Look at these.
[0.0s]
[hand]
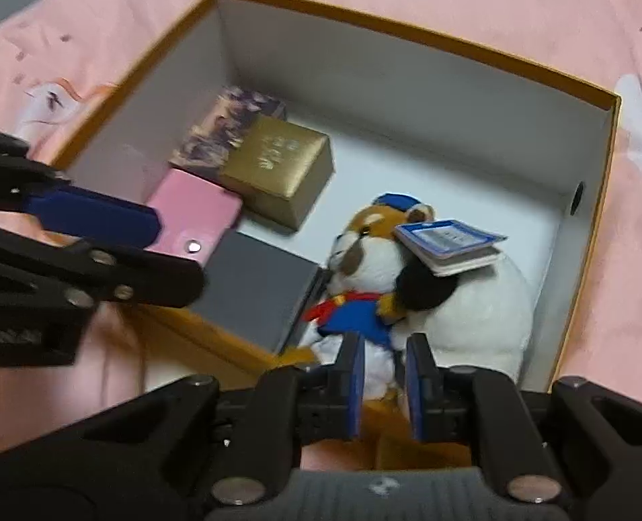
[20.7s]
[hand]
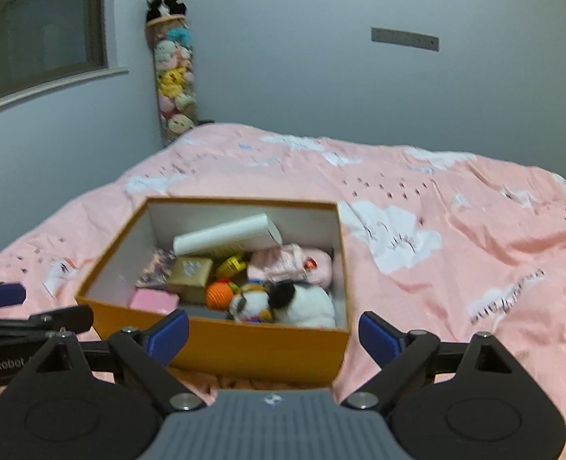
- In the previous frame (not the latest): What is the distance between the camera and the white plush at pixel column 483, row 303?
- 25.1 centimetres
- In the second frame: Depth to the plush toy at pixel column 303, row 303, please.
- 33.0 centimetres
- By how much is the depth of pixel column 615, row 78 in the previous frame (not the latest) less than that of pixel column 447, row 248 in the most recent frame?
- 12.6 centimetres
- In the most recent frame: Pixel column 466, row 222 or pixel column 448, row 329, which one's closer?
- pixel column 448, row 329
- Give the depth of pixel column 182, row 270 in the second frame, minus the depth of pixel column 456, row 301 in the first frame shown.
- 16.3 centimetres
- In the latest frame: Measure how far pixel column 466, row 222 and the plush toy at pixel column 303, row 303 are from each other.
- 45.3 centimetres
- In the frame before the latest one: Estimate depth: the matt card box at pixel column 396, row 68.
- 31.2 centimetres
